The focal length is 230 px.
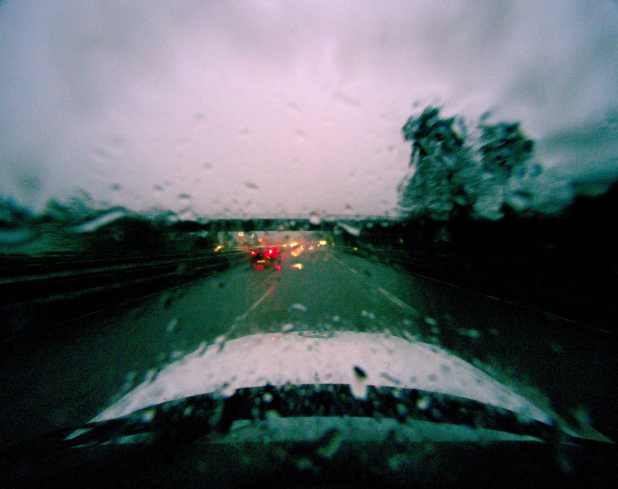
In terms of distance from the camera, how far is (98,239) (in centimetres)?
3936

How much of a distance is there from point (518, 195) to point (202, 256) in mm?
41990

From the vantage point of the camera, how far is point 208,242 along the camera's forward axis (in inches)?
2772

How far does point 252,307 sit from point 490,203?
2477 centimetres

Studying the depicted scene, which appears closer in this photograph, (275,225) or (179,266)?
(179,266)

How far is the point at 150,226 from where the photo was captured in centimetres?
4540

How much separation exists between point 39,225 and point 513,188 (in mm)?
78224

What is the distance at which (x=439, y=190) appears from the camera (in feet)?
74.3

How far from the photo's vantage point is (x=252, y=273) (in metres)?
13.7

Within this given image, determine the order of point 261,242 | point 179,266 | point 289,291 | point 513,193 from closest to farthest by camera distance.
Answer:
point 289,291 → point 179,266 → point 261,242 → point 513,193

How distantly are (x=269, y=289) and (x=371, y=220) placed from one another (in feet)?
144

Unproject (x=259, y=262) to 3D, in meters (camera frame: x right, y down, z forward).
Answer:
(-3.21, 1.14, 13.74)

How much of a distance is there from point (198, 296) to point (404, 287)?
6.72m

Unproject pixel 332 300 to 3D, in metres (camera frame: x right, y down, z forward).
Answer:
(0.51, 1.56, 6.33)

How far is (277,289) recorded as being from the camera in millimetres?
7896

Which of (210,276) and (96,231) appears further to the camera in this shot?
(96,231)

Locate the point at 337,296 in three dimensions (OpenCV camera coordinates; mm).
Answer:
(712, 1518, 6676)

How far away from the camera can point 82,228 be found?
131 ft

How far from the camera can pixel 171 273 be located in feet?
37.4

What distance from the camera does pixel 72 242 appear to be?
36638mm

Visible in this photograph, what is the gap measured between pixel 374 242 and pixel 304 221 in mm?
34304

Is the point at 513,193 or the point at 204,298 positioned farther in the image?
the point at 513,193

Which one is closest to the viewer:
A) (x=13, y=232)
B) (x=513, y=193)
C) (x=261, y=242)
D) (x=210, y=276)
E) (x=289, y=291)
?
(x=289, y=291)
